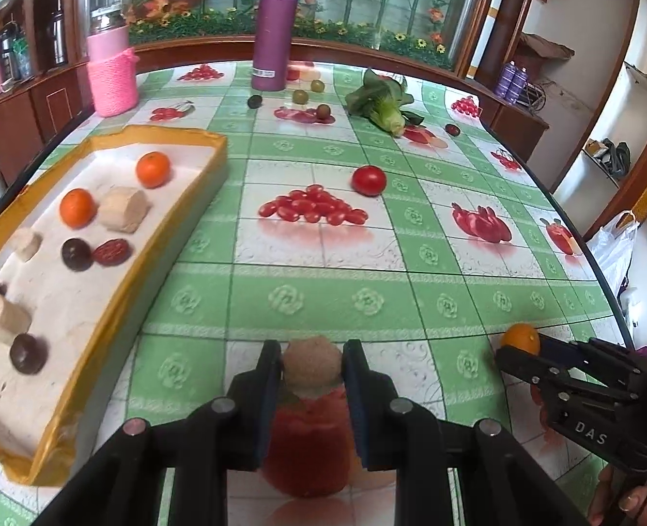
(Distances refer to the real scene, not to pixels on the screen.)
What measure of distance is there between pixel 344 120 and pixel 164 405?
413mm

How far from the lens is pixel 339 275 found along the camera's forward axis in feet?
0.72

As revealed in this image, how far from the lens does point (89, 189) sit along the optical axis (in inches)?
9.00

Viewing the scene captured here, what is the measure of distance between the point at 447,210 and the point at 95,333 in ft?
1.08

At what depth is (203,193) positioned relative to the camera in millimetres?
215

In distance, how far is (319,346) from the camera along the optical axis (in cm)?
11.4

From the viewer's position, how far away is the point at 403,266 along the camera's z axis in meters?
0.24

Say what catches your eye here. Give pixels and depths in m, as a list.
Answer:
- round tan-brown fruit (313, 367): 0.105 m
- pink knit-covered jar (113, 69): 0.280 m
- yellow-rimmed tray (189, 200): 0.188 m
- red tomato (369, 180): 0.271 m
- purple bottle (275, 33): 0.366 m
- leafy green vegetable (380, 100): 0.388 m

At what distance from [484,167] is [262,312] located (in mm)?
419

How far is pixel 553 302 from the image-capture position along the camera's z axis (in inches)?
9.90

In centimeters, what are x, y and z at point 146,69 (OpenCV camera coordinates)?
(-73.4, -82.7, 89.2)

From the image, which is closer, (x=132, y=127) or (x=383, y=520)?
(x=383, y=520)

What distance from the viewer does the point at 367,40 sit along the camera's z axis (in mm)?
1037

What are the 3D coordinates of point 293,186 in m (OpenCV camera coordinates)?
(-0.028, -0.073, 0.276)

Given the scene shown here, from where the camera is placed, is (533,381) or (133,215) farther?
(133,215)

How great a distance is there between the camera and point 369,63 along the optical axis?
3.455 feet

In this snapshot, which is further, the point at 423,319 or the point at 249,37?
the point at 249,37

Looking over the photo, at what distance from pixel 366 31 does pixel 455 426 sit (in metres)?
1.44
